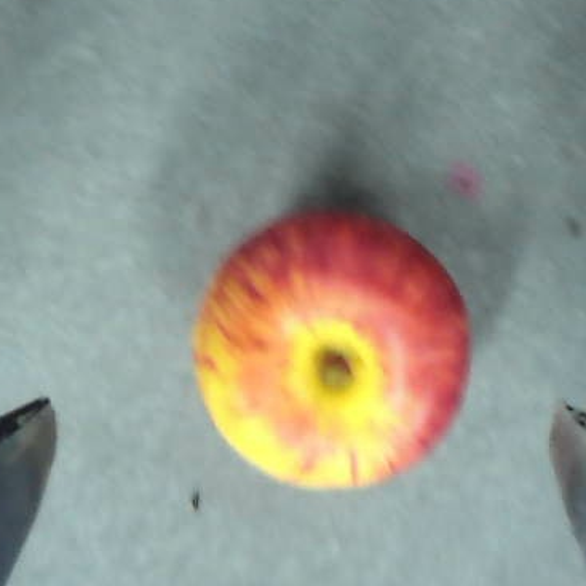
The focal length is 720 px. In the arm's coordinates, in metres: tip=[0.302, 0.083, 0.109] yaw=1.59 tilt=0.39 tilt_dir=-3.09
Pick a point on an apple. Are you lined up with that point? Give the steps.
Apple: at (332, 350)
Where the gripper would land: (319, 391)
Error right in the picture ≈ 0.003 m
Error up in the picture ≈ 0.010 m
Picture right, in the arm's axes = (cos(yaw), sin(yaw)) = (cos(1.59), sin(1.59)) = (-0.019, 1.000)
Picture up, in the arm's axes = (-sin(yaw), cos(yaw)) = (-1.000, -0.019)
Move = error right * picture right + error up * picture up = 0.003 * (-0.019, 1.000) + 0.010 * (-1.000, -0.019) = (-0.010, 0.003) m
Goal = tip + move = (0.302, 0.083) + (-0.010, 0.003) = (0.292, 0.086) m
Length of the move = sqrt((-0.010)^2 + 0.003^2) = 0.010 m
Lined up (within 0.02 m)? 0.010 < 0.02, so yes
